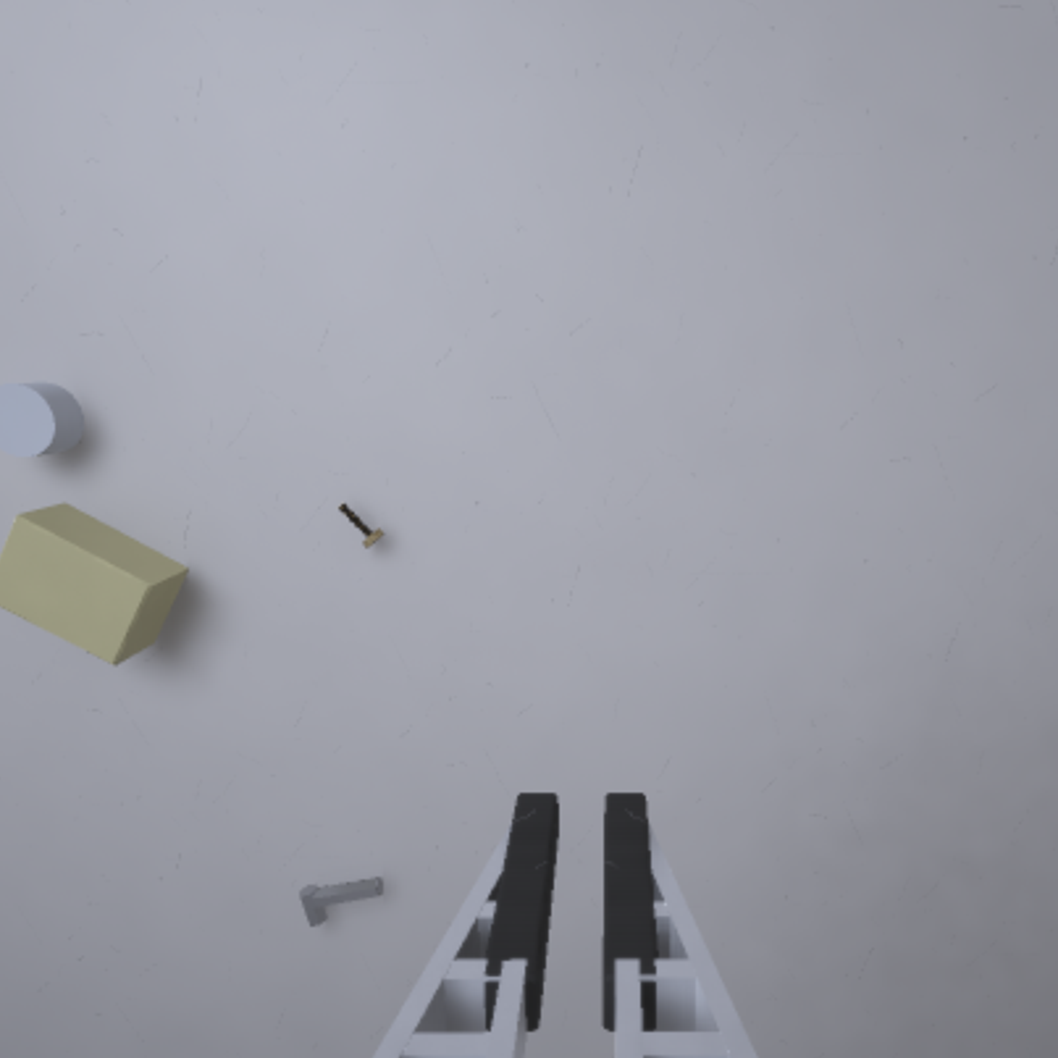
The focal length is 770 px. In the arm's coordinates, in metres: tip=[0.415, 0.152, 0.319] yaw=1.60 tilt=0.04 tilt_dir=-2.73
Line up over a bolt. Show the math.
Bolt: pixel (360, 526)
Where the gripper would land: (607, 533)
Gap right in the image: about -0.107 m
Gap up in the image: about 0.005 m
Image right, in the arm's axes = (cos(yaw), sin(yaw)) = (cos(1.60), sin(1.60)) = (-0.029, 1.000)
Image up, in the arm's axes = (-sin(yaw), cos(yaw)) = (-1.000, -0.029)
Move = gap right * image right + gap up * image up = -0.107 * (-0.029, 1.000) + 0.005 * (-1.000, -0.029) = (-0.002, -0.107) m
Goal = tip + move = (0.415, 0.152) + (-0.002, -0.107) = (0.413, 0.045) m
Length of the move = sqrt((-0.002)^2 + (-0.107)^2) = 0.107 m
Already lined up (within 0.02 m)? 0.107 >= 0.02, so no
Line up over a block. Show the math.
Block: pixel (85, 581)
Where the gripper would land: (607, 533)
Gap right in the image: about -0.214 m
Gap up in the image: about -0.013 m
Image right, in the arm's axes = (cos(yaw), sin(yaw)) = (cos(1.60), sin(1.60)) = (-0.029, 1.000)
Image up, in the arm's axes = (-sin(yaw), cos(yaw)) = (-1.000, -0.029)
Move = gap right * image right + gap up * image up = -0.214 * (-0.029, 1.000) + (-0.013) * (-1.000, -0.029) = (0.019, -0.214) m
Goal = tip + move = (0.415, 0.152) + (0.019, -0.214) = (0.434, -0.062) m
Length of the move = sqrt(0.019^2 + (-0.214)^2) = 0.215 m
Already lined up (within 0.02 m)? 0.215 >= 0.02, so no
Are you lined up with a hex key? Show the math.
Hex key: pixel (337, 893)
Where the gripper would land: (607, 533)
Gap right in the image: about -0.132 m
Gap up in the image: about -0.177 m
Image right, in the arm's axes = (cos(yaw), sin(yaw)) = (cos(1.60), sin(1.60)) = (-0.029, 1.000)
Image up, in the arm's axes = (-sin(yaw), cos(yaw)) = (-1.000, -0.029)
Move = gap right * image right + gap up * image up = -0.132 * (-0.029, 1.000) + (-0.177) * (-1.000, -0.029) = (0.181, -0.127) m
Goal = tip + move = (0.415, 0.152) + (0.181, -0.127) = (0.596, 0.025) m
Length of the move = sqrt(0.181^2 + (-0.127)^2) = 0.221 m
Lined up (within 0.02 m)? 0.221 >= 0.02, so no
